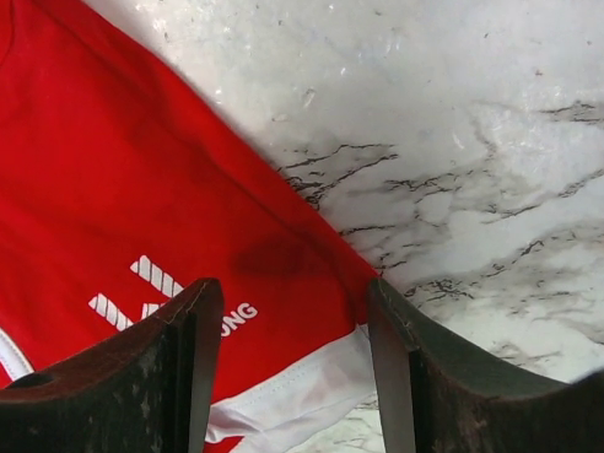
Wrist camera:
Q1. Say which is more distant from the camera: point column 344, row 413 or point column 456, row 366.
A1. Point column 344, row 413

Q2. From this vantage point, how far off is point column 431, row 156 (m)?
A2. 0.135 m

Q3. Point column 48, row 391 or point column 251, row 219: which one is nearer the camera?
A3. Point column 48, row 391

